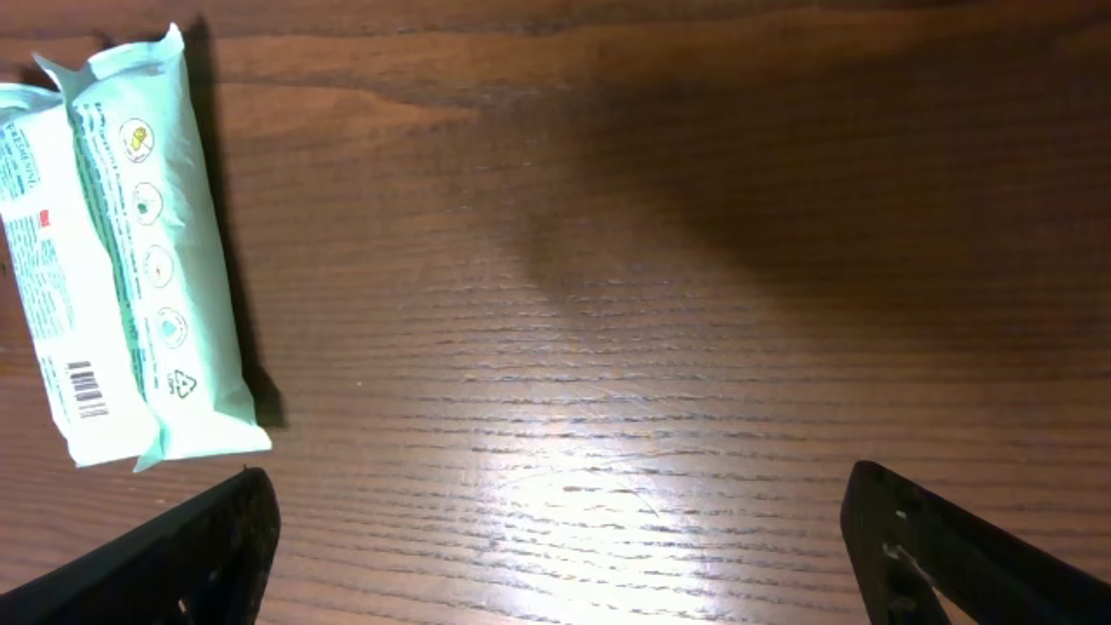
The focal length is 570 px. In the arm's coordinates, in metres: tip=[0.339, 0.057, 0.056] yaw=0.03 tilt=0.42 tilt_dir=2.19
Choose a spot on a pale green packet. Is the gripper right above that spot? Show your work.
Pale green packet: at (136, 141)
Going straight down, the gripper lands at: (607, 413)
Gap right in the image ≈ -0.139 m
Gap up in the image ≈ 0.077 m
Image right, in the arm's axes = (cos(yaw), sin(yaw)) = (cos(0.03), sin(0.03)) = (1.000, 0.030)
Image up, in the arm's axes = (-sin(yaw), cos(yaw)) = (-0.030, 1.000)
Move = gap right × image right + gap up × image up = -0.139 × (1.000, 0.030) + 0.077 × (-0.030, 1.000) = (-0.141, 0.073) m
New position = tip + move = (0.339, 0.057) + (-0.141, 0.073) = (0.198, 0.130) m
Distance to move = √((-0.141)² + 0.073²) = 0.159 m
Lined up (within 0.02 m)? 0.159 ≥ 0.02, so no
